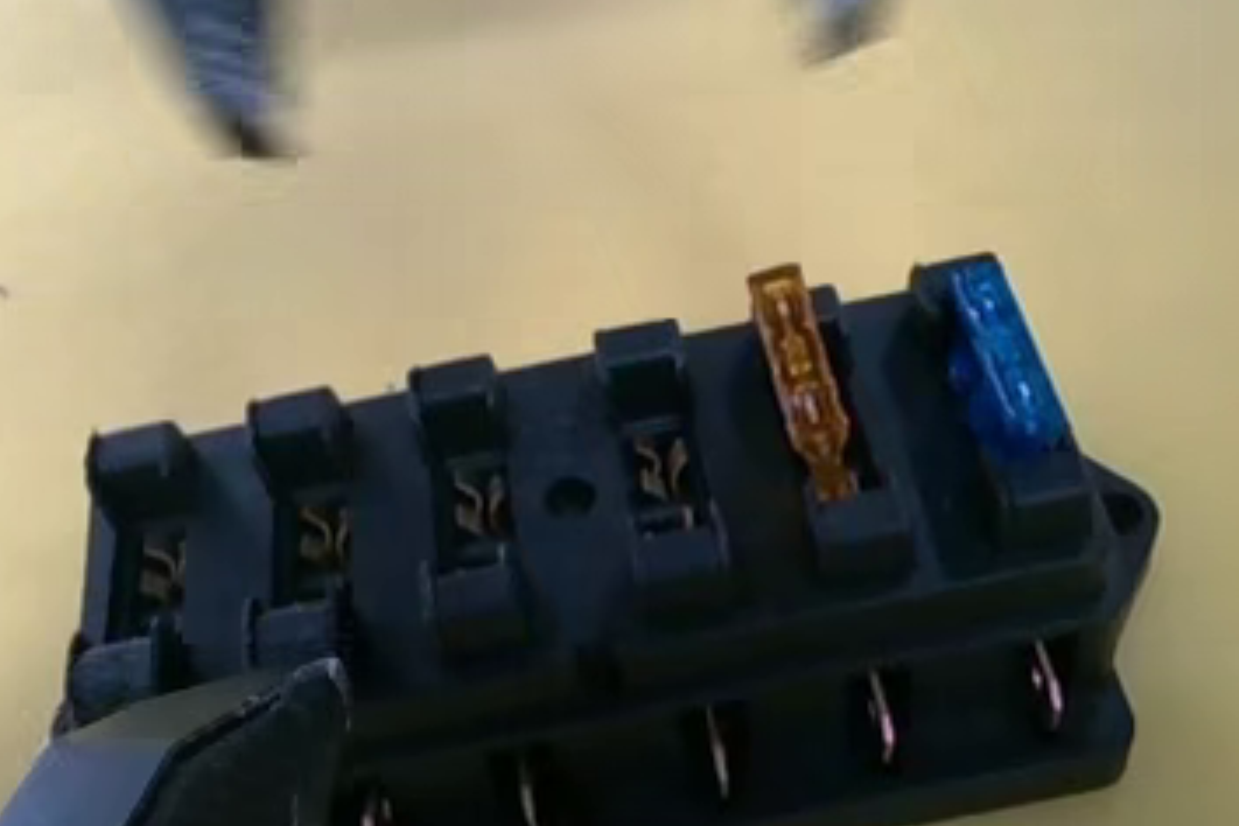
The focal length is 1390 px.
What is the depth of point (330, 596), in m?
0.120
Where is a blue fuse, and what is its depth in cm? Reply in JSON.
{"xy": [1013, 407], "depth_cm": 11.6}
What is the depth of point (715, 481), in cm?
12.6
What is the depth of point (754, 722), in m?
0.126
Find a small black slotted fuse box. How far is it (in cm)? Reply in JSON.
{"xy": [677, 600], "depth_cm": 11.6}
